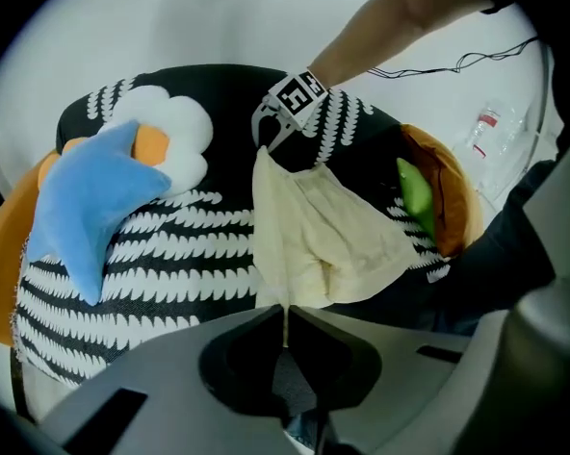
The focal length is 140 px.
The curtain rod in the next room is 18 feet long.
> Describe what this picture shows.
A gripper's black jaws and a hand wearing a device with a black-and-white marker are at a pale yellow garment on a black-and-white patterned cover, with a blue cushion and a white flower-shaped cushion to the left.
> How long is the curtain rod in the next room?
18 feet
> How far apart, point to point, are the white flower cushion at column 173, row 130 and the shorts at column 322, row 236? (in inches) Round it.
Best guess: 16in.
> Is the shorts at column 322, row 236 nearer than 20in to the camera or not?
Yes
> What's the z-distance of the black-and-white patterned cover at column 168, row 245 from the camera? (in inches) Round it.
Approximately 8in.
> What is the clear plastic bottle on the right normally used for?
It is normally used for holding a drink such as water.
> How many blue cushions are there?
There is one blue cushion.
